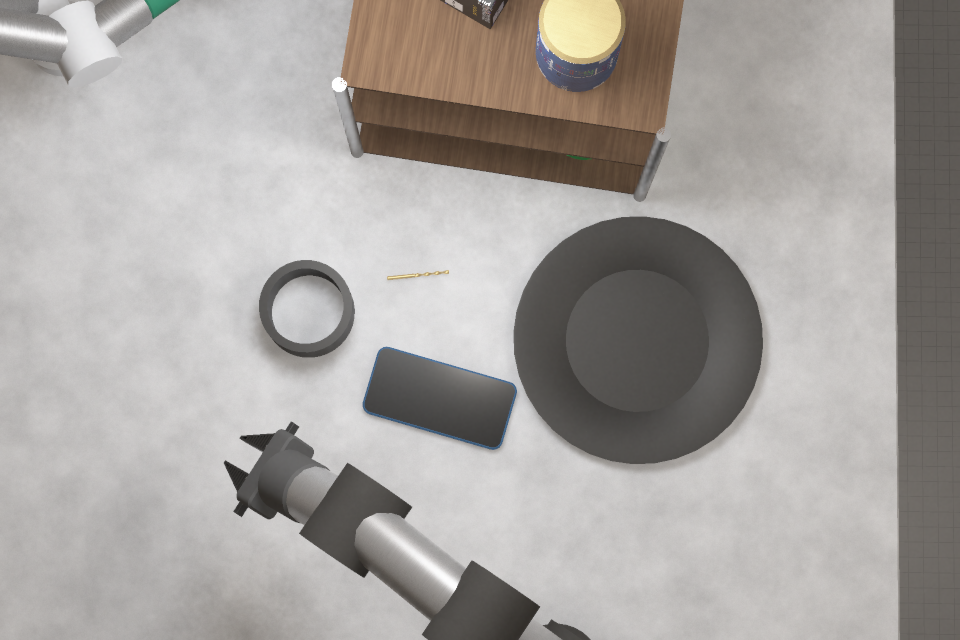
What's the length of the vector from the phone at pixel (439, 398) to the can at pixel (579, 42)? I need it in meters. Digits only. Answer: 0.49
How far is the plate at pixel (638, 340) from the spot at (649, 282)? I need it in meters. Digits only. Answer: 0.06
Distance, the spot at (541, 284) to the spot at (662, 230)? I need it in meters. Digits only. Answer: 0.14
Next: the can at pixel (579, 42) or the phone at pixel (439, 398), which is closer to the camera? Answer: can
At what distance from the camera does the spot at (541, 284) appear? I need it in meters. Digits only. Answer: 2.20
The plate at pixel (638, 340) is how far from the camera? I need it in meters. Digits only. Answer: 2.20
